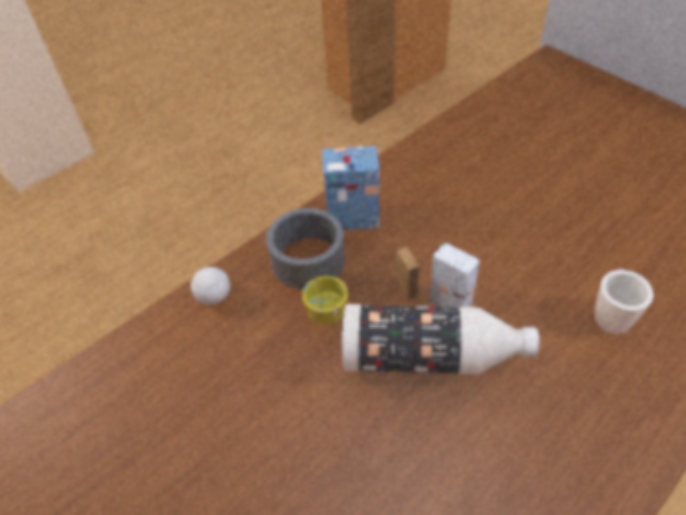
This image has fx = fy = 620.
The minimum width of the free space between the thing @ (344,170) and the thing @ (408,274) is 91 mm.
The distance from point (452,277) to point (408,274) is 53 mm.
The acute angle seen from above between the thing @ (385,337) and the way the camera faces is 82 deg.
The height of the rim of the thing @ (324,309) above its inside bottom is 23 mm.
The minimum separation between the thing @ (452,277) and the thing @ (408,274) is 15 mm.
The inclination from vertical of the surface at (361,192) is 0 deg.
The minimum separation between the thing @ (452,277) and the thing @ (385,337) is 17 mm.
